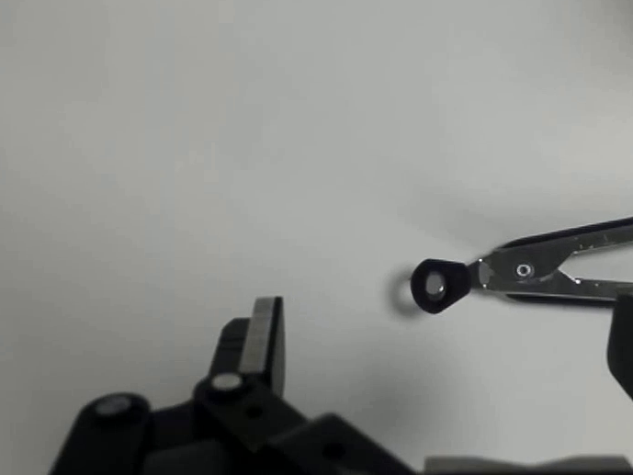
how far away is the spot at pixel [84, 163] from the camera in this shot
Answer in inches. 13.7
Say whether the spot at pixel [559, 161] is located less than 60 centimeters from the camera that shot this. yes
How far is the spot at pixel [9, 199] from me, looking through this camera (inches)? 14.1
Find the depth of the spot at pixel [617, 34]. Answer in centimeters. 28.6
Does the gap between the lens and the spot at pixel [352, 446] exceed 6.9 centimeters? yes
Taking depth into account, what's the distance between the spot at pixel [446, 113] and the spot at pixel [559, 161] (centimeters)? 5.7
